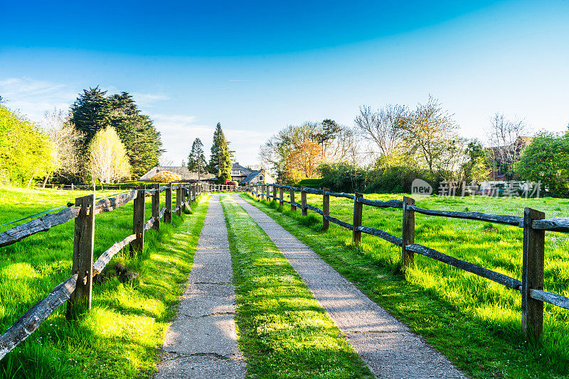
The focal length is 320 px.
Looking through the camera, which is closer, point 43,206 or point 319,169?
point 43,206

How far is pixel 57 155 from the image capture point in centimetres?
4597

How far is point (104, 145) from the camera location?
5053 cm

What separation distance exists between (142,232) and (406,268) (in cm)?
468

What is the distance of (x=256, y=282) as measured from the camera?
4855 mm

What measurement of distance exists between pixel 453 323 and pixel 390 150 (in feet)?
113

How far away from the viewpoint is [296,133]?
51.6 m

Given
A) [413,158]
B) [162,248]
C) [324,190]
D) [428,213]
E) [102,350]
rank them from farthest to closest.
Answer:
[413,158] > [324,190] > [162,248] > [428,213] > [102,350]

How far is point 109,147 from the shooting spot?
167 feet

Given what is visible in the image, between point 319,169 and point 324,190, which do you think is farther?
point 319,169

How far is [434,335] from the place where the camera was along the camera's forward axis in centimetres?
332

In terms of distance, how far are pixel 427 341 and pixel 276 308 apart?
165cm

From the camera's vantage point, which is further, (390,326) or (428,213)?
(428,213)

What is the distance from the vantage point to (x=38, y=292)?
12.5ft

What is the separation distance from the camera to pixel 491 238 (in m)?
7.58

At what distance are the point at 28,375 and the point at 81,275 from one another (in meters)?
1.16

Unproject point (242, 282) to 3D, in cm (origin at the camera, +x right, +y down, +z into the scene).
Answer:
(-65, 142, 492)

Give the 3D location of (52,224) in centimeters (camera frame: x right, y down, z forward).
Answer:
(-193, 29, 267)

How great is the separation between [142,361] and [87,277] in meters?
1.26

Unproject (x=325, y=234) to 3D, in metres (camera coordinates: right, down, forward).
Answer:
(1.12, 1.24, 8.84)

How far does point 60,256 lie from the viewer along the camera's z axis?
5398 millimetres

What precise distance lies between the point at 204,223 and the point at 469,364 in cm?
958

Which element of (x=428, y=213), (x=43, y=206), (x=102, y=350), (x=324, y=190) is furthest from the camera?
(x=43, y=206)
